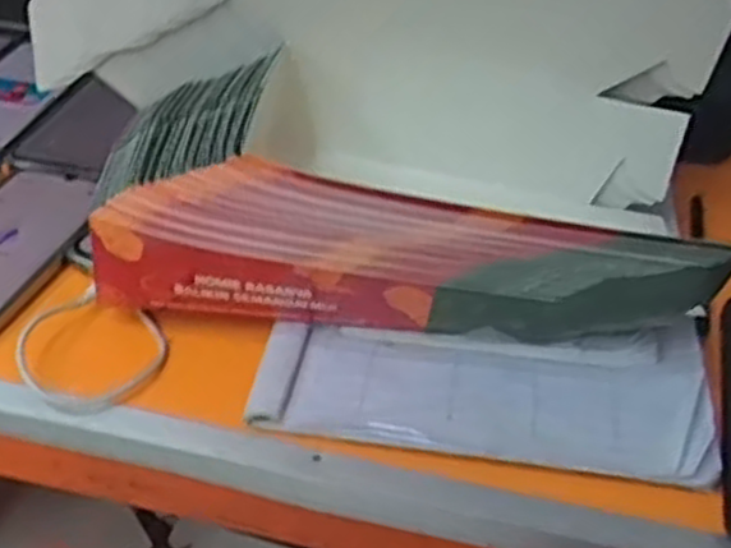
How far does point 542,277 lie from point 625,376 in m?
0.082

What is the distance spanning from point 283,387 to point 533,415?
11.9cm

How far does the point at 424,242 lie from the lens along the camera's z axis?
43.5 cm

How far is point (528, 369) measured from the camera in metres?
0.489

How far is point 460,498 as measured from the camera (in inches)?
16.86

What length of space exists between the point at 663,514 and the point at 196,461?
20.8 cm

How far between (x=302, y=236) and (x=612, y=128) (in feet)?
0.721

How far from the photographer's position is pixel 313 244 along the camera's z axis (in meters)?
0.443

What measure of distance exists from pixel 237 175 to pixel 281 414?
0.113m

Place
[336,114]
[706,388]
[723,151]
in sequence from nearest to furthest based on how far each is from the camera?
[706,388]
[336,114]
[723,151]

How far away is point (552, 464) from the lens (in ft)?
1.437

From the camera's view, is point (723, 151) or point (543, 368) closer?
point (543, 368)

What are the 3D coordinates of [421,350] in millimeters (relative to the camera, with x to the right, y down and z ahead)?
(28, 39, 497)

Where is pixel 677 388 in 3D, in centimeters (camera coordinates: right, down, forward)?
(15.0, 5.6, 47.9)

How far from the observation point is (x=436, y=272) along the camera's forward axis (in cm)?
44.4

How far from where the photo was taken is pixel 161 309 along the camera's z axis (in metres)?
0.502

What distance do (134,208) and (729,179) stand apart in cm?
40.5

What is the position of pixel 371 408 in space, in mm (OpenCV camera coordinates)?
(3, 63, 457)

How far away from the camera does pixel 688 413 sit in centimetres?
46.6

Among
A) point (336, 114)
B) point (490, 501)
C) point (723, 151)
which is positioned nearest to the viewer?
point (490, 501)

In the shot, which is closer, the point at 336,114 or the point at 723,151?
the point at 336,114

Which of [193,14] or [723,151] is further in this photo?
[723,151]

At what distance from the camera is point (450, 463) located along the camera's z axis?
0.440 meters
